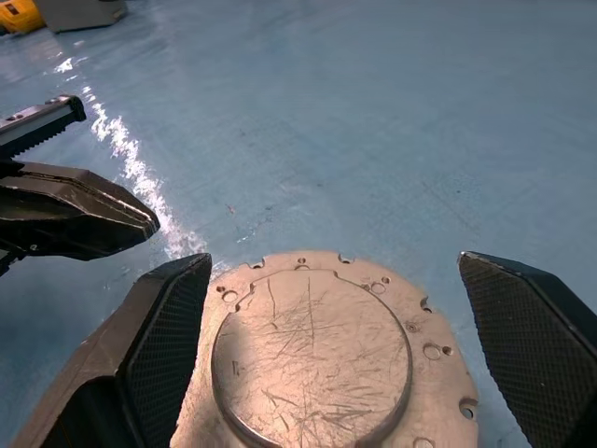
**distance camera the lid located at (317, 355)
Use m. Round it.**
Close to 0.10 meters.

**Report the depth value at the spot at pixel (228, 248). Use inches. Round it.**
It's about 8 inches away.

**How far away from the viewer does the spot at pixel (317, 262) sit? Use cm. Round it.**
Approximately 13 centimeters.

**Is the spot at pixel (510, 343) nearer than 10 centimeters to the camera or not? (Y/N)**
Y

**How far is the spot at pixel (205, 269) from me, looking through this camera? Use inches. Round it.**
It's about 4 inches away.

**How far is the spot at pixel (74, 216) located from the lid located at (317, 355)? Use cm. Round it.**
Estimated: 9 centimeters.

